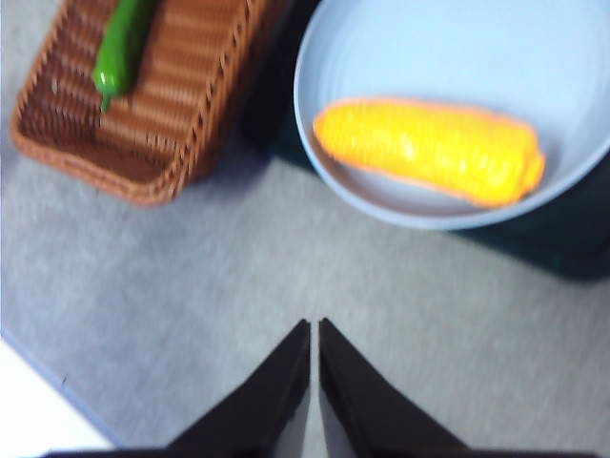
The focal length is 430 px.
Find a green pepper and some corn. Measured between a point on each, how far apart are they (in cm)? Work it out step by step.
Green pepper: pixel (115, 72), depth ≈ 35.9 cm
Corn: pixel (475, 155), depth ≈ 22.0 cm
Offset across the image ≈ 26.3 cm
Depth offset = 35.9 − 22.0 = 13.9 cm
Total distance = √(offset across the image² + depth offset²) = √(26.3² + 13.9²) = 29.7 cm
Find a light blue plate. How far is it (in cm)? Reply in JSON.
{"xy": [528, 59], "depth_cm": 26.3}
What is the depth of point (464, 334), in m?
0.250
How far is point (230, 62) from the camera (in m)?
0.281
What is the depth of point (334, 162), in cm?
28.4
